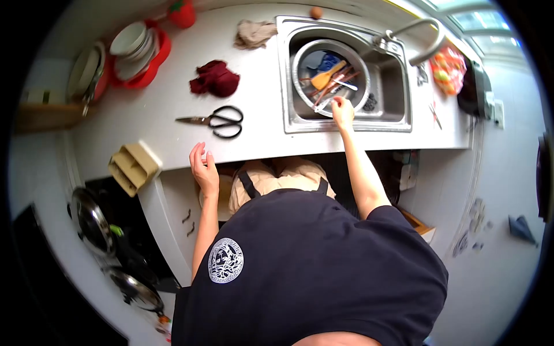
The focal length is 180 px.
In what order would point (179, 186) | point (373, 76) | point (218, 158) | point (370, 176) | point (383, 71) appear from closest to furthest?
point (370, 176), point (218, 158), point (383, 71), point (373, 76), point (179, 186)

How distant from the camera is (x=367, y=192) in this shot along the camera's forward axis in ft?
1.217

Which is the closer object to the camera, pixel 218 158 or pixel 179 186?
pixel 218 158

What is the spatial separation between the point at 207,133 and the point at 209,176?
6.65 inches

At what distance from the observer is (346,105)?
47.6cm

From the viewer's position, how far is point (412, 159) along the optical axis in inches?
49.19

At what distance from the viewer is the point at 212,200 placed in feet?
1.390

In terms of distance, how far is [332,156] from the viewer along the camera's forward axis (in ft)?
3.011

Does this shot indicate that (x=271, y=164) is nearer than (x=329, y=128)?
No

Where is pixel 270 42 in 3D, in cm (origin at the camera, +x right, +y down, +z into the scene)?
(-2.9, -42.5, 44.7)

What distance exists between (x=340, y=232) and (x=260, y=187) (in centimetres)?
29.9

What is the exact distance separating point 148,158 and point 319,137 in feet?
1.885

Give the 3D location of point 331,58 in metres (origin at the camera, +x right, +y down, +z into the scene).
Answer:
(0.216, -0.491, 0.598)

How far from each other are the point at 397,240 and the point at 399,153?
1430 millimetres

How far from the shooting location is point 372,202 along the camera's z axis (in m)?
0.345

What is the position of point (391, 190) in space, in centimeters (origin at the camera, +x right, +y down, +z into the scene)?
(110.4, 13.8, 150.4)

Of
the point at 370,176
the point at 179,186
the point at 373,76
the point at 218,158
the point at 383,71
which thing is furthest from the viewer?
the point at 179,186

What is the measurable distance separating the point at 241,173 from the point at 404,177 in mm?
1403

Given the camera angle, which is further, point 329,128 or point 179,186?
point 179,186

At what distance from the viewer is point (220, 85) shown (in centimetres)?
43.0

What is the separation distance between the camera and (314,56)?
608 mm

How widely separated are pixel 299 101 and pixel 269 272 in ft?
2.333

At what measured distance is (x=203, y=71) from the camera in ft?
1.419
